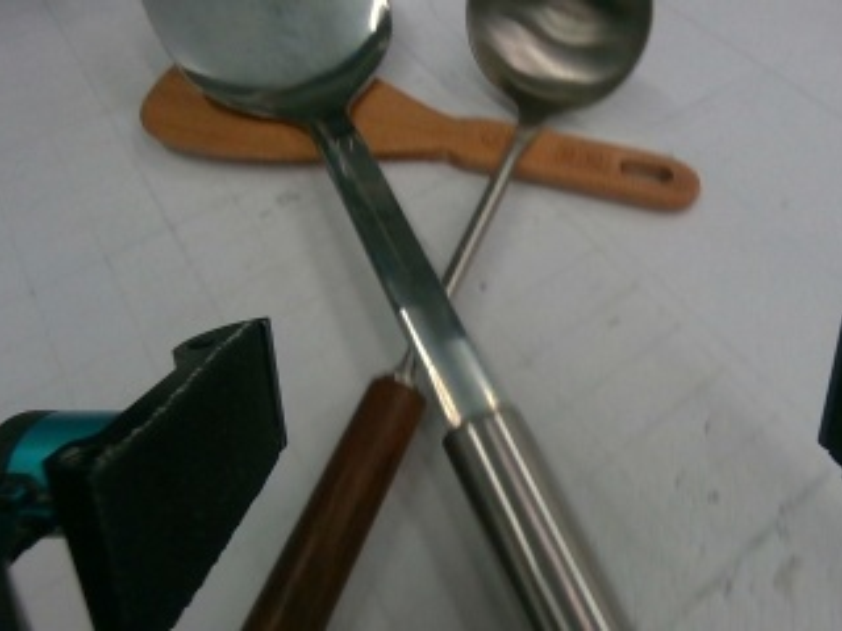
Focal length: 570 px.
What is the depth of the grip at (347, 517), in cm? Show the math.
Actual size ≈ 1.5 cm
Edges: (312, 500), (369, 528)
Size in pixels = √((369 − 312)² + (528 − 500)²) = 64 px
Depth = focal length × actual size ÷ size in pixels = 570 × 1.5 ÷ 64 = 13.4 cm
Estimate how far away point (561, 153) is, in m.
0.214
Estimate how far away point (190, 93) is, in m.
0.233
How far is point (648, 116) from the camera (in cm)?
23.9
